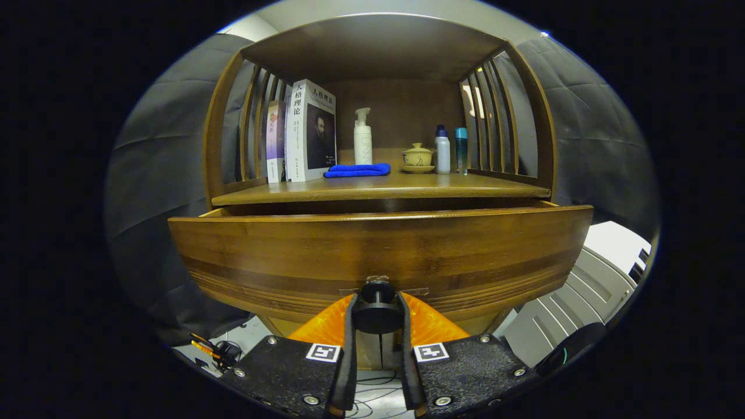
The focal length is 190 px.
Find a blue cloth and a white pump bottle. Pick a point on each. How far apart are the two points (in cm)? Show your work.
Blue cloth: at (379, 169), depth ≈ 39.4 cm
White pump bottle: at (363, 134), depth ≈ 41.3 cm
Difference across the image ≈ 11.5 cm
Depth difference = 41.3 − 39.4 = 1.9 cm
Straight-line distance = √(difference across the image² + depth difference²) = √(11.5² + 1.9²) = 11.7 cm
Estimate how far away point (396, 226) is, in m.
0.137
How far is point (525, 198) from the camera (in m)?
0.220
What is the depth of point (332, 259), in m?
0.145
